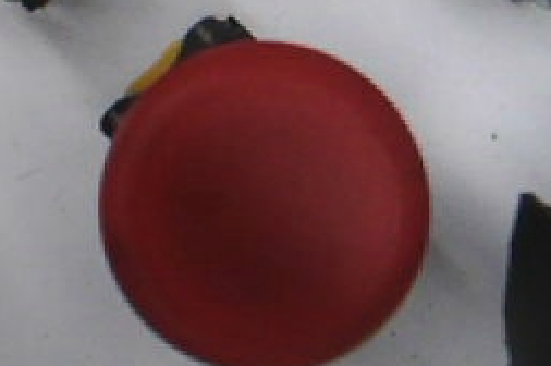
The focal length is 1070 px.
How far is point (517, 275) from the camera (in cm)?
11.3
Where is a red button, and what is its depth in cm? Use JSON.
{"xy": [266, 186], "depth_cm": 12.4}
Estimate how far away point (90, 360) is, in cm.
19.9
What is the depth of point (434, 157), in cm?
19.6
